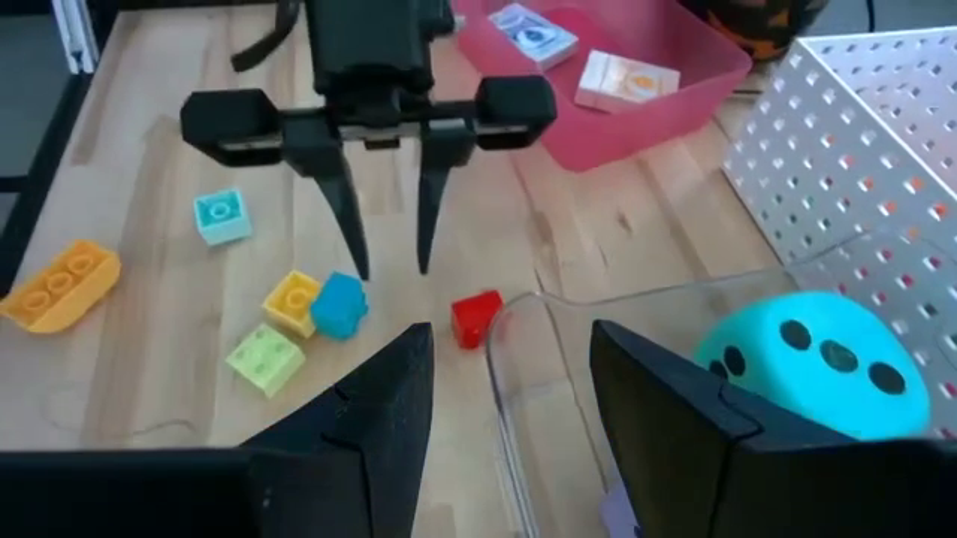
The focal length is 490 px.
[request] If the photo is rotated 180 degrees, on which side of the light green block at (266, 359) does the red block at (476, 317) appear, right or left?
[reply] left
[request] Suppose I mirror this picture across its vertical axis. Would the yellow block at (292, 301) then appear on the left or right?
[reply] right
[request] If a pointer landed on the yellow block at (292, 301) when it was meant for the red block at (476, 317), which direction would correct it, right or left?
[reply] right
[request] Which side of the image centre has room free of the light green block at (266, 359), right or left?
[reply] right
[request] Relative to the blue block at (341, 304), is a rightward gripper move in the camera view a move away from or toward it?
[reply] away from
